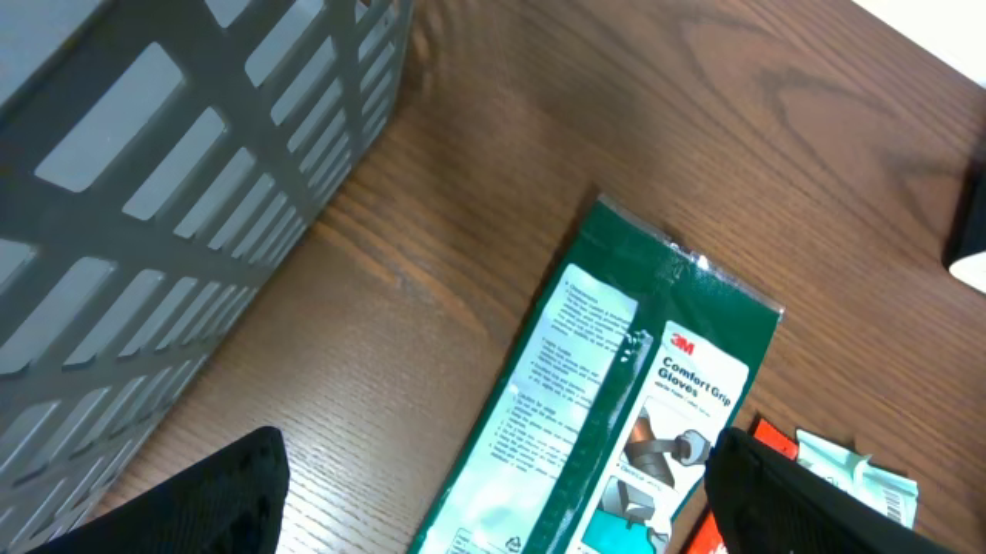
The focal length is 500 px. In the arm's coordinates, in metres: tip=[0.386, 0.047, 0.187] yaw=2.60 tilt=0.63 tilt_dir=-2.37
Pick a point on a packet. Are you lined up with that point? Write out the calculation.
Packet: at (621, 387)
Going straight down, the gripper lands at: (430, 386)
Gap right in the image ~ 0.107 m
Gap up in the image ~ 0.001 m
Image right, in the arm's axes = (cos(yaw), sin(yaw)) = (cos(2.60), sin(2.60)) = (-0.857, 0.516)
Image up, in the arm's axes = (-sin(yaw), cos(yaw)) = (-0.516, -0.857)
Move = gap right * image right + gap up * image up = 0.107 * (-0.857, 0.516) + 0.001 * (-0.516, -0.857) = (-0.092, 0.054) m
New position = tip + move = (0.386, 0.047) + (-0.092, 0.054) = (0.294, 0.101) m
Length of the move = sqrt((-0.092)**2 + 0.054**2) = 0.107 m
Lined up (within 0.02 m)? 0.107 >= 0.02, so no
